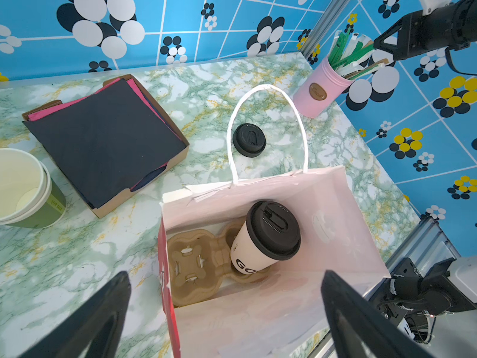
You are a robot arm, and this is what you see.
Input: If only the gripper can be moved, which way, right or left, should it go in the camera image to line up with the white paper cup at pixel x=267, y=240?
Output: right
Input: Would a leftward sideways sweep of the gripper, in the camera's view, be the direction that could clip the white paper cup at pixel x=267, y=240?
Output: no
